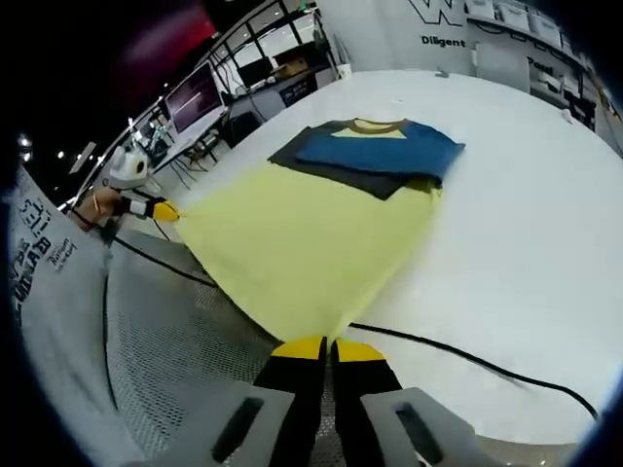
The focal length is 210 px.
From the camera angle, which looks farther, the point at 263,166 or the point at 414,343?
the point at 263,166

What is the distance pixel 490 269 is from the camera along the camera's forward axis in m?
0.165

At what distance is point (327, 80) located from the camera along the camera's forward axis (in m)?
2.021

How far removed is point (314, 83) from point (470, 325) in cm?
272.7

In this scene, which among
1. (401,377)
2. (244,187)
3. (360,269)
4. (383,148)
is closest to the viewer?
(401,377)

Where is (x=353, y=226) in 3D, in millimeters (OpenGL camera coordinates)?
(37, 20, -245)

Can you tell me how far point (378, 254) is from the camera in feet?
0.692

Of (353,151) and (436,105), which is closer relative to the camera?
(353,151)

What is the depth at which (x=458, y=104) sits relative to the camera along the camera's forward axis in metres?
0.378

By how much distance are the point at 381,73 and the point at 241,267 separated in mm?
1114

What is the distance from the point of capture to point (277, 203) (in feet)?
1.028

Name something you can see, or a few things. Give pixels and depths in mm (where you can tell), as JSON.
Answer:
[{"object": "table", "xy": [526, 243]}, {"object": "black cable", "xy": [468, 357]}, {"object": "yellow cloth", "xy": [302, 243], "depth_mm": 245}]

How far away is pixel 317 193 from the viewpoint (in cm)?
30.5

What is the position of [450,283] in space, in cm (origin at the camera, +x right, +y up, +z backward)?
(12.8, -4.1, -17.6)

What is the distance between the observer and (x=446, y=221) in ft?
0.708

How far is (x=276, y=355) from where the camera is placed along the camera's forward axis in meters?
0.087

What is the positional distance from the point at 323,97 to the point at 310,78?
1847 mm

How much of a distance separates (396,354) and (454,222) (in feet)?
0.540
